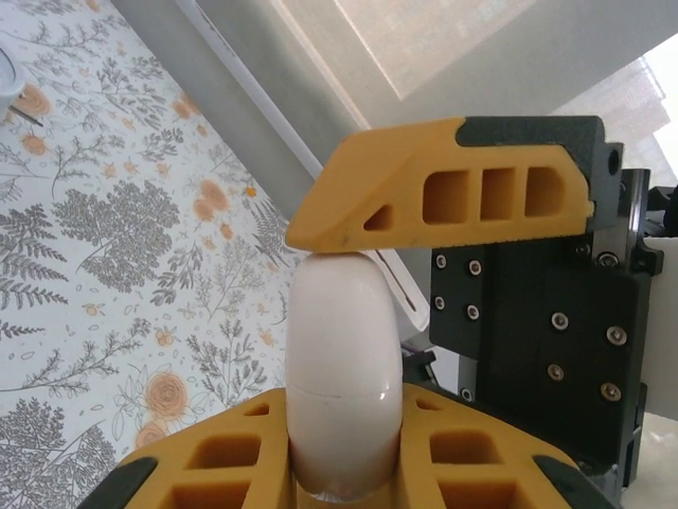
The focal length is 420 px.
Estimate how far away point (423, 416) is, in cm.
7.0
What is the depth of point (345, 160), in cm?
8.6
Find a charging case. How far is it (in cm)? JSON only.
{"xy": [344, 362], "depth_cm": 6.3}
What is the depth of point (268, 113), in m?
0.727
